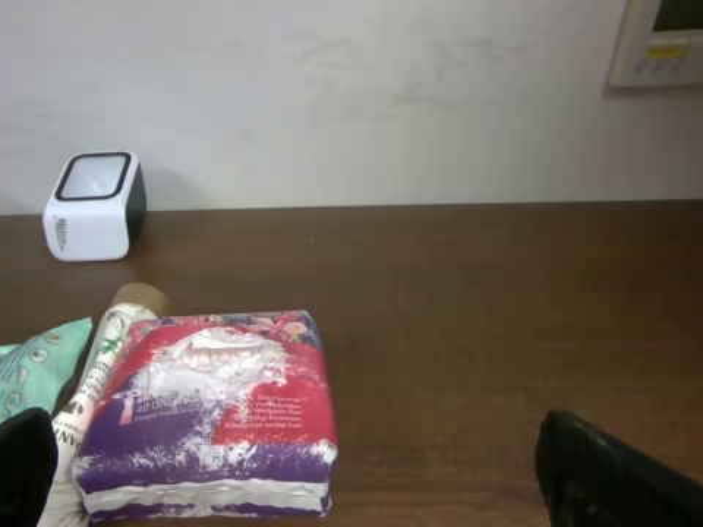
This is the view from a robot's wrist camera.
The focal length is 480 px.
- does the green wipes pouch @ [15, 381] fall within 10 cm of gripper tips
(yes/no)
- no
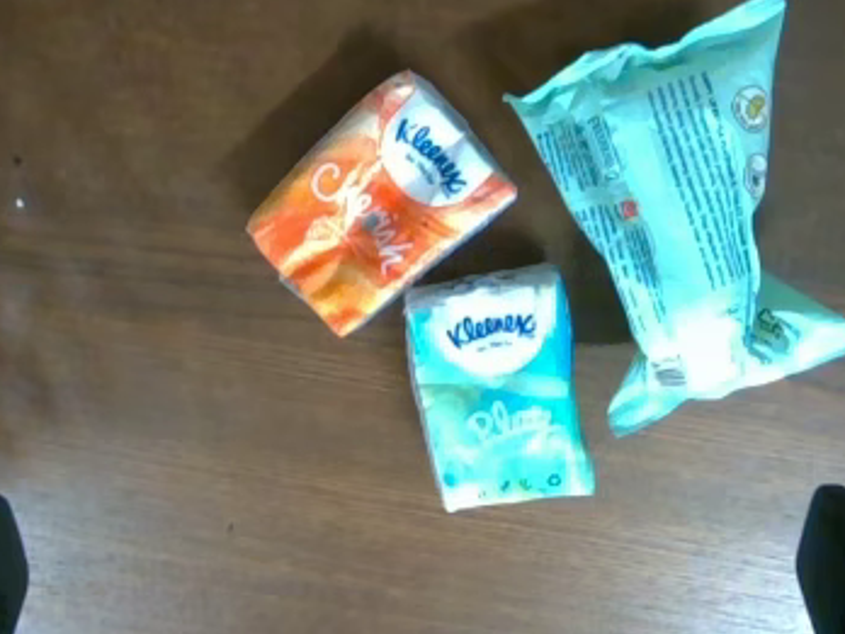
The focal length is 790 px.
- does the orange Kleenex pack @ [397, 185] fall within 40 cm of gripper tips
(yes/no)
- yes
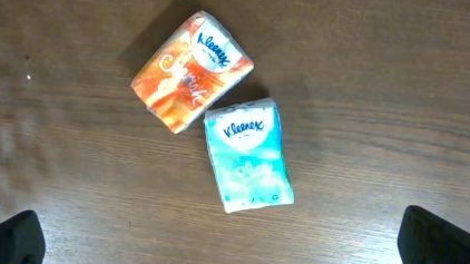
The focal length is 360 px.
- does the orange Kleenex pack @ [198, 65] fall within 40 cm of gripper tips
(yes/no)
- yes
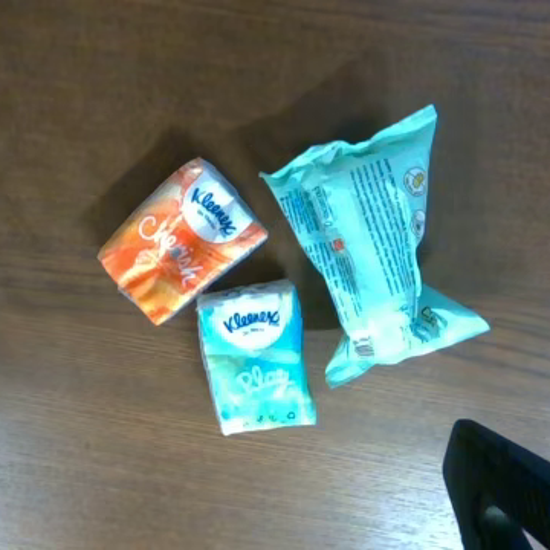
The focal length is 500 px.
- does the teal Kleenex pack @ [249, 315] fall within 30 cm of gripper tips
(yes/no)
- yes
